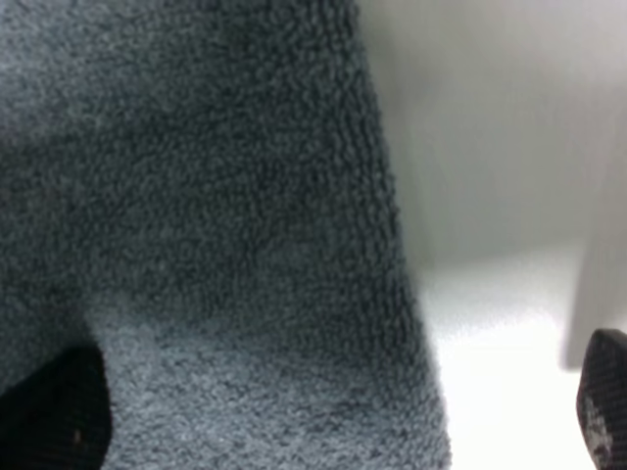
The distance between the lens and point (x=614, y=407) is one hundred millimetres.
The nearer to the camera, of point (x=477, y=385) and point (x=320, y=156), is point (x=320, y=156).
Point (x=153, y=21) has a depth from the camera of one hundred millimetres.
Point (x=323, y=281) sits one hundred fourteen millimetres from the camera.
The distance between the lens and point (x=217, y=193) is one hundred nine millimetres.
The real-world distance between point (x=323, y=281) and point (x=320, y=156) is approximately twenty-four millimetres.
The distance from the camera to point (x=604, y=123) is one hundred eight millimetres.
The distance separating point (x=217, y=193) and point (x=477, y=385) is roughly sixty-nine millimetres.
